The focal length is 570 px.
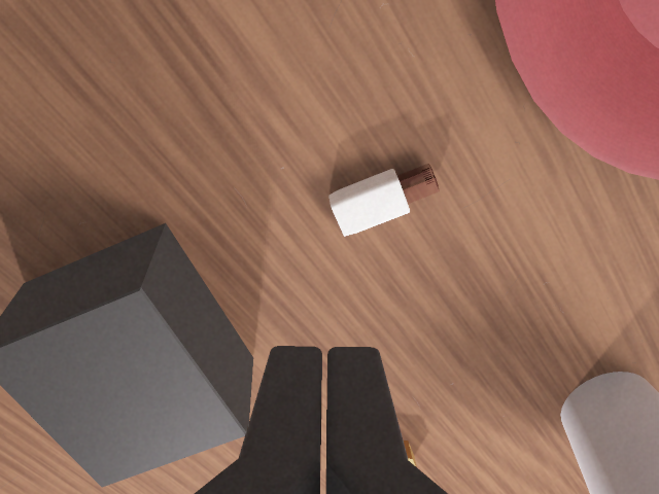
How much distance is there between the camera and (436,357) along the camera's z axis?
31.2 centimetres

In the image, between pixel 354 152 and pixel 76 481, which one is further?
pixel 76 481

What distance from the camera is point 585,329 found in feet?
1.014

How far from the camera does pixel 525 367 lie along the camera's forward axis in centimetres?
32.0

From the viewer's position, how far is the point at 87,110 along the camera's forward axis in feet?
0.763

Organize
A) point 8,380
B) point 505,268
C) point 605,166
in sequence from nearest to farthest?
point 8,380 → point 605,166 → point 505,268

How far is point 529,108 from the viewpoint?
24.5 cm

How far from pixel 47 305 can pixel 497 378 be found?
23.3cm

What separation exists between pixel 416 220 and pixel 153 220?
12.0 centimetres

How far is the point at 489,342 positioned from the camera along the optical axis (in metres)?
0.309

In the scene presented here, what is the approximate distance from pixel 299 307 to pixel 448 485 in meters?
0.171

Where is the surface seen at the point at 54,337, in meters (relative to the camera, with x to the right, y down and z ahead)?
(-0.107, 0.035, 0.222)

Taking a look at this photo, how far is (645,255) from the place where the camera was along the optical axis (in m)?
0.287

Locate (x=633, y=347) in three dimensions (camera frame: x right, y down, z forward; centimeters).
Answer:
(16.9, 5.6, 31.8)

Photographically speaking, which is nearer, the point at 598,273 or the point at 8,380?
the point at 8,380

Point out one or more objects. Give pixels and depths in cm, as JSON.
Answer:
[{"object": "plug", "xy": [381, 198], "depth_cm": 24.6}, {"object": "cup", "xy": [615, 433], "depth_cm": 29.2}, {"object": "box", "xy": [127, 358], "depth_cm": 22.9}]

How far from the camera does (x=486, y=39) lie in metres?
0.229

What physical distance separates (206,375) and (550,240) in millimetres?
173
